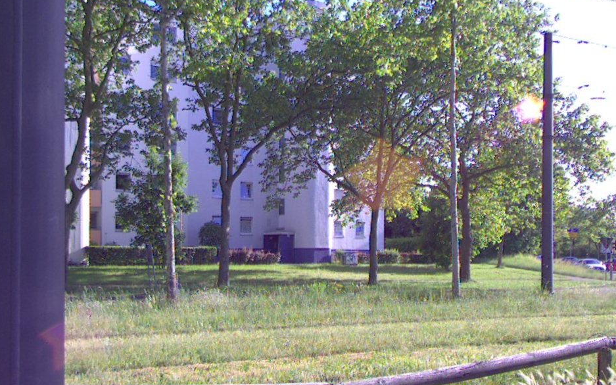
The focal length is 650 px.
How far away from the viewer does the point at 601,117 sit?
33.2 m

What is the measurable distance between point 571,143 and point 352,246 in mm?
24137

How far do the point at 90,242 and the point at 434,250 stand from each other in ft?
85.0

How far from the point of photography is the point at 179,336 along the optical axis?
9.21 meters

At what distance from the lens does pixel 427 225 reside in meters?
48.9

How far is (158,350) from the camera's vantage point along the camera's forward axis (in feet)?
26.3

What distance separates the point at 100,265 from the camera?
33342 mm

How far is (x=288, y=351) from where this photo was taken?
858cm

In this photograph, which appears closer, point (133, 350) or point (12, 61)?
point (12, 61)

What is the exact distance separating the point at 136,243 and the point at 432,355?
35.8m

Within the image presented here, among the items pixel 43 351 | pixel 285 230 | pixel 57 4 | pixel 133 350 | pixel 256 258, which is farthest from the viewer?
pixel 285 230

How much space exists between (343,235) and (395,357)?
169 feet

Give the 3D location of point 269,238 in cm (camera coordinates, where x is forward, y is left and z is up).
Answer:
(5415, 331, -378)

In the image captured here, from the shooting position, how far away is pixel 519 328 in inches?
443

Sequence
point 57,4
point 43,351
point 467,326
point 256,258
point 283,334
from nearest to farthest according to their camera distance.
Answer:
1. point 57,4
2. point 43,351
3. point 283,334
4. point 467,326
5. point 256,258

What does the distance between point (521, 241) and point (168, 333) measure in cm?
6416

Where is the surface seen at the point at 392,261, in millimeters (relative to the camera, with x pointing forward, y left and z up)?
(48236, -6213, -4964)

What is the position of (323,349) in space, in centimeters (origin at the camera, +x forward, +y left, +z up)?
(886, -21, -209)

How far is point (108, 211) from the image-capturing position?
149 ft

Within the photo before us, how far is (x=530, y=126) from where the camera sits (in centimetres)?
2995

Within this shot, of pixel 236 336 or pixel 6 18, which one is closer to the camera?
pixel 6 18

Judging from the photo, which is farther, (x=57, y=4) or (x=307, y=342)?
(x=307, y=342)

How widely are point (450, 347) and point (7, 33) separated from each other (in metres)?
8.08
